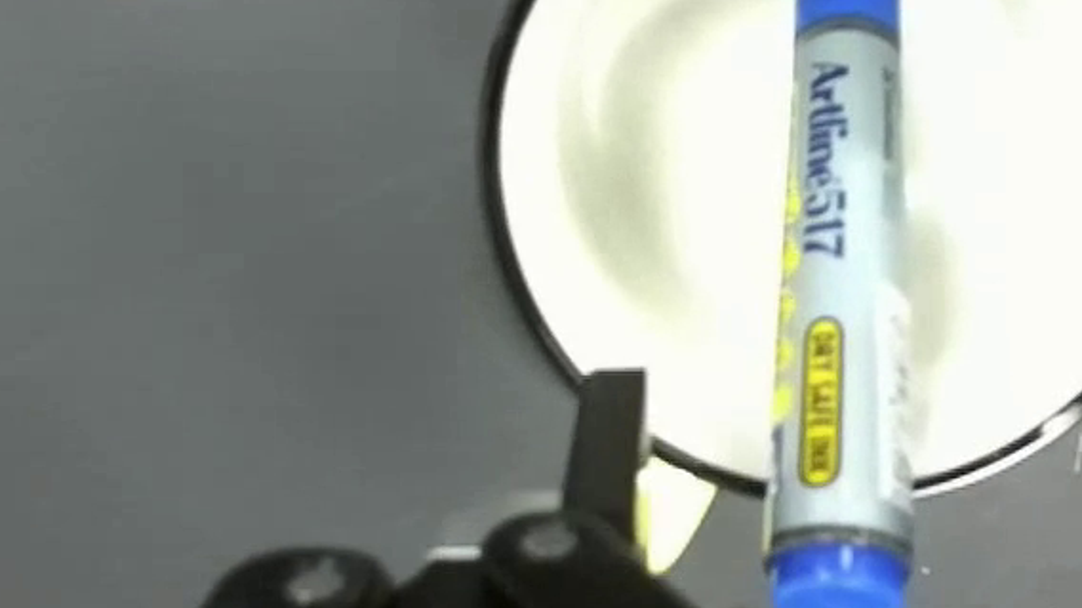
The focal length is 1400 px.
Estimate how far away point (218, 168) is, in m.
0.264
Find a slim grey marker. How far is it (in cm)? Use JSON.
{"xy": [846, 241], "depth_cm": 18.3}
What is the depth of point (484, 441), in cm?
28.1
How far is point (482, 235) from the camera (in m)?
0.270
